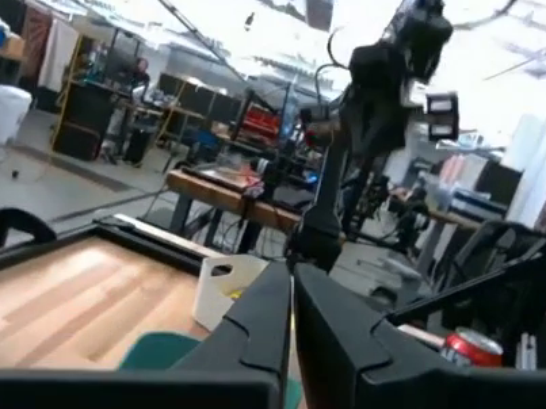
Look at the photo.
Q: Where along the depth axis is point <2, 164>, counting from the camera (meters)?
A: 4.169
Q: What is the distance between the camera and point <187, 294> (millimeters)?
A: 673
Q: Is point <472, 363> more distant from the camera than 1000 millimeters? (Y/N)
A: N
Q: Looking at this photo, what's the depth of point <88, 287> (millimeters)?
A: 575
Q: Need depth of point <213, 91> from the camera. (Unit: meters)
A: 5.579
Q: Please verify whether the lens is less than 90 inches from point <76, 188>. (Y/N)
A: N
